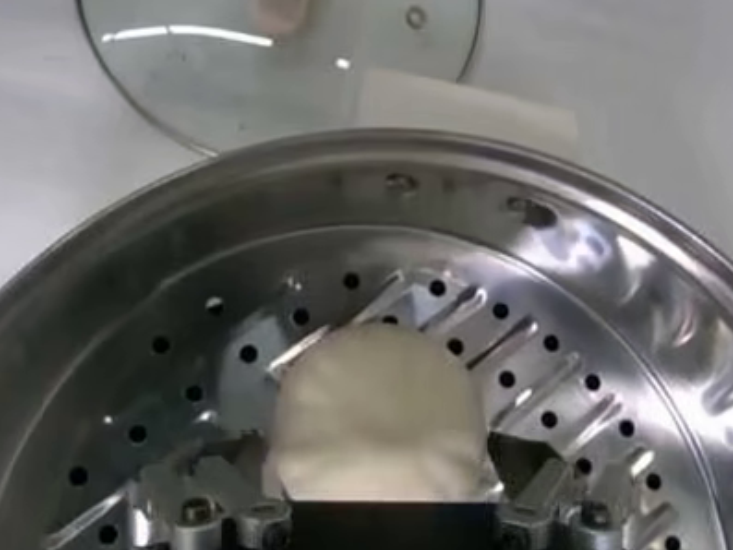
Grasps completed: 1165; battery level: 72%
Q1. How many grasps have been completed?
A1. 1165 grasps

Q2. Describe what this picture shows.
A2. A gripper is at a pale, rounded bun in a shiny metal steamer with holes, with a clear lid lying on the white surface behind it.

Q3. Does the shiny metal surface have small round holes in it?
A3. Yes, it is dotted with small round holes.

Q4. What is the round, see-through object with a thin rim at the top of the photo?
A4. It is a glass lid.

Q5. How far does the camera sit from the baozi located at (x=372, y=421) in inches? A rough figure will do.
A5. 9 in

